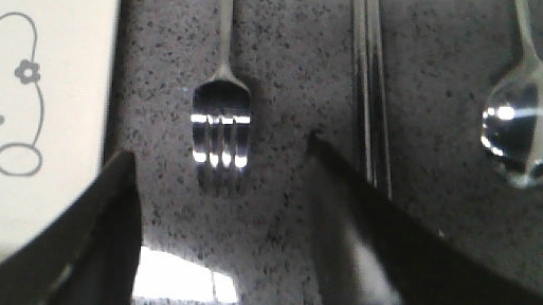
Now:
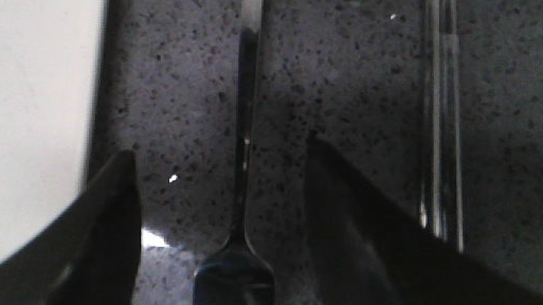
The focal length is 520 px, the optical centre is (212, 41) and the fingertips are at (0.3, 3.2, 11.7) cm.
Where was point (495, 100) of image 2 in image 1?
out of view
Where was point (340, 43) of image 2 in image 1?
out of view
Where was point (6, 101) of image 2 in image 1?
out of view
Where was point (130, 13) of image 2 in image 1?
out of view
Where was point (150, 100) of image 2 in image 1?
out of view
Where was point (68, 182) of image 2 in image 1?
[101, 48]
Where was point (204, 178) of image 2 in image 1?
[200, 43]
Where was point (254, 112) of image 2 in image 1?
out of view
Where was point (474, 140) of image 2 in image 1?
[391, 8]
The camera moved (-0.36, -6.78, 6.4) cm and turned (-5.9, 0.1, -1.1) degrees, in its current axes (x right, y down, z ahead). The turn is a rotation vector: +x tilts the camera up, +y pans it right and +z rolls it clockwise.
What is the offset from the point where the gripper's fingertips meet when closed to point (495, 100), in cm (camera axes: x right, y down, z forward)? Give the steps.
Same point in image 1: out of view, so can't triangulate
Depth by eye ≈ 16.5 cm
Right of the camera = (x − centre x) × depth / focal length = (495 − 212) × 16.5 / 520 = 9.0 cm
Down from the camera = (y − centre y) × depth / focal length = (100 − 41) × 16.5 / 520 = 1.9 cm
Offset = (right, down, depth) − fingertips = (9.0, 1.9, 16.5) − (0.3, 3.2, 11.7) = (8.7, -1.3, 4.8) cm
Between the fingers? no
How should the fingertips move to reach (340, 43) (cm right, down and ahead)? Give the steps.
Same point in image 1: out of view, so can't triangulate
Depth by eye ≈ 17.1 cm
Right of the camera = (x − centre x) × depth / focal length = (340 − 212) × 17.1 / 520 = 4.2 cm
Down from the camera = (y − centre y) × depth / focal length = (43 − 41) × 17.1 / 520 = 0.1 cm
Offset = (right, down, depth) − fingertips = (4.2, 0.1, 17.1) − (0.3, 3.2, 11.7) = (3.9, -3.1, 5.4) cm
Between the fingers? no
